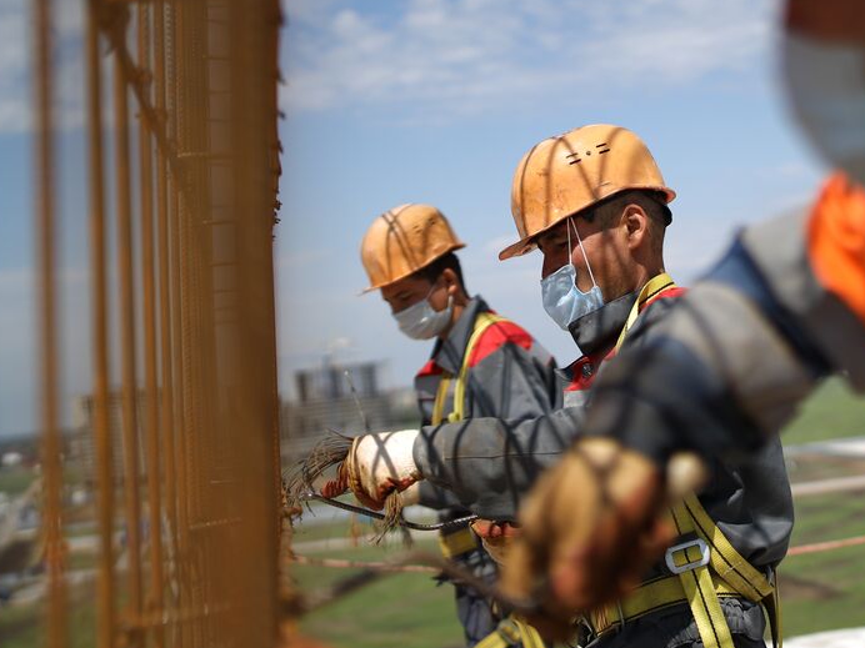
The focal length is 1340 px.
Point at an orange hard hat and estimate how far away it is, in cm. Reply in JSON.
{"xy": [576, 177], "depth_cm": 207.2}
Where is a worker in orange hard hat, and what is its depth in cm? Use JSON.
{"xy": [708, 528], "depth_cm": 181.7}
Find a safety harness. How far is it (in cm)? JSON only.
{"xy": [701, 598], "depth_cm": 180.2}
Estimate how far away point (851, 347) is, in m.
1.020
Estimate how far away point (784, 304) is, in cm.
102.8
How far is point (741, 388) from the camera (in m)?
1.021
